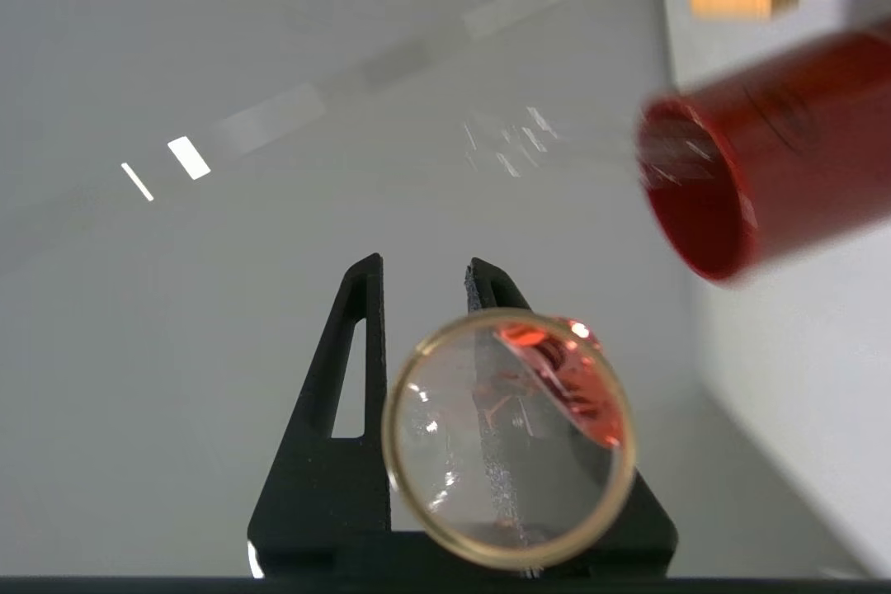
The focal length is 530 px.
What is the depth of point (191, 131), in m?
0.37
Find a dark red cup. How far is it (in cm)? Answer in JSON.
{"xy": [775, 151], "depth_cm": 18.1}
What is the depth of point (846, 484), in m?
0.35
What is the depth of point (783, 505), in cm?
61.4
